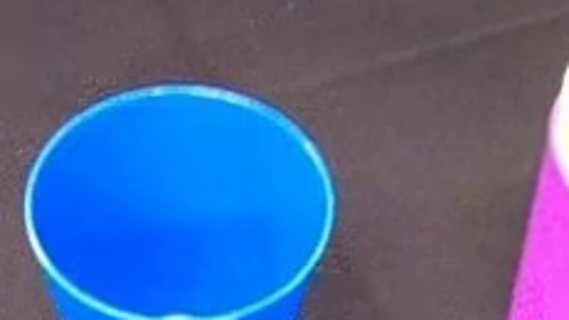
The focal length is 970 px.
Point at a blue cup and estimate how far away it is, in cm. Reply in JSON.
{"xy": [178, 198], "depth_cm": 24.4}
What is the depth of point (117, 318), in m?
0.181
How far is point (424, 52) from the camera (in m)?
0.358
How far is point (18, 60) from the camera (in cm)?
35.0
